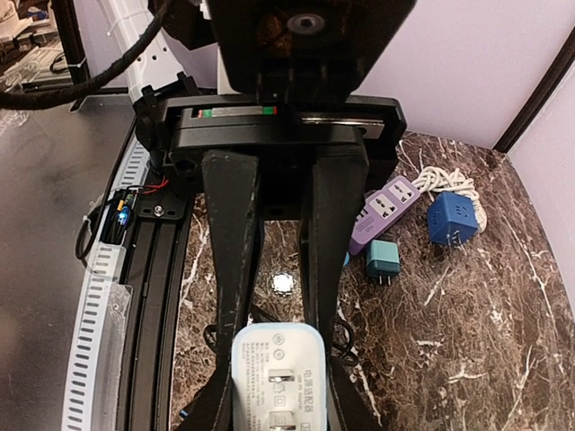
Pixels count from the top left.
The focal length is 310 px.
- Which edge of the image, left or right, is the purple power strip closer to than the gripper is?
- right
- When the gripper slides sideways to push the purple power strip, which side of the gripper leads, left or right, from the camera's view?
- right
